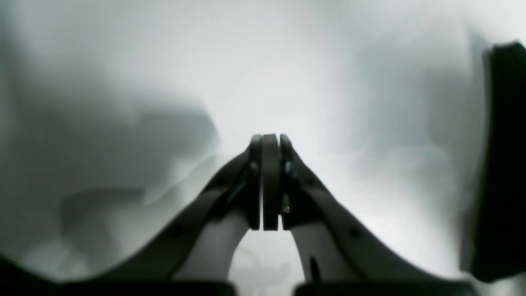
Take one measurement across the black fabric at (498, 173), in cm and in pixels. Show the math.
Real size ≈ 20.7 cm
Edges: (498, 47), (498, 278)
Size in pixels = 278 - 47 = 231 px
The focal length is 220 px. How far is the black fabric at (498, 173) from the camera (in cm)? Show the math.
Depth = focal length · real size / size in pixels = 220 · 20.7 / 231 = 19.7 cm
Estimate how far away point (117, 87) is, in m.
0.155
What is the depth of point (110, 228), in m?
0.159
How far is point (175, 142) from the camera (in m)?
0.164
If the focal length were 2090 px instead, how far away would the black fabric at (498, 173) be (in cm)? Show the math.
Depth = focal length · real size / size in pixels = 2090 · 20.7 / 231 = 187.3 cm
